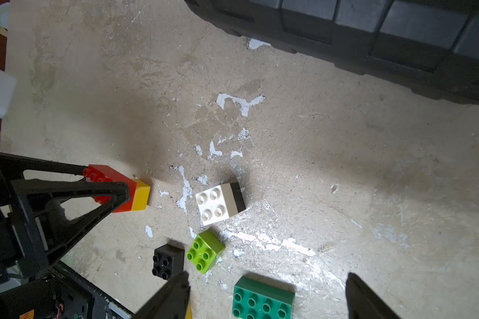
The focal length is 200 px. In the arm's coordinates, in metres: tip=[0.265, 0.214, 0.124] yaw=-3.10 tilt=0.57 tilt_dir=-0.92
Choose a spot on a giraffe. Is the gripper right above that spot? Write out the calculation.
Giraffe: at (141, 195)
Going straight down, the gripper lands at: (302, 225)
Offset right in the picture ≈ -0.210 m
Offset up in the picture ≈ 0.024 m
Picture right, in the arm's axes = (cos(yaw), sin(yaw)) = (cos(-3.10), sin(-3.10)) = (-0.999, -0.042)
Picture up, in the arm's axes = (-sin(yaw), cos(yaw)) = (0.042, -0.999)
Move = offset right × picture right + offset up × picture up = -0.210 × (-0.999, -0.042) + 0.024 × (0.042, -0.999) = (0.211, -0.015) m
Goal = tip + move = (0.265, 0.214) + (0.211, -0.015) = (0.476, 0.199) m
Length of the move = √(0.211² + (-0.015)²) = 0.212 m
Lined up (within 0.02 m)? 0.212 ≥ 0.02, so no
